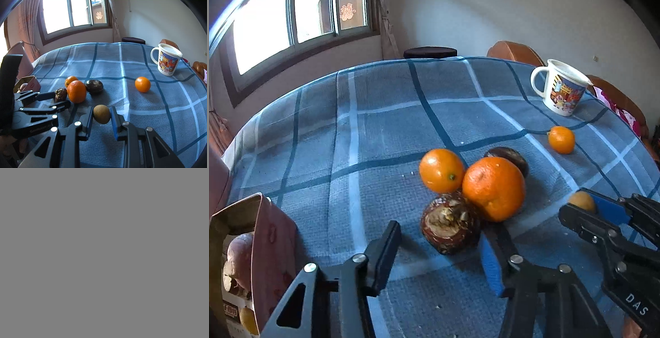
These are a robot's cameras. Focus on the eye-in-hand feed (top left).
As far as I can tell, the lone small orange located at (142, 84) is 15.9 centimetres from the camera.
The real-world distance between the lone small orange located at (142, 84) and the small tan-green fruit located at (101, 116) is approximately 11.8 centimetres.
The small tan-green fruit located at (101, 116) sits 10.2 centimetres from the camera.
Relative to the camera, point (91, 48) sits at a depth of 31.9 centimetres.
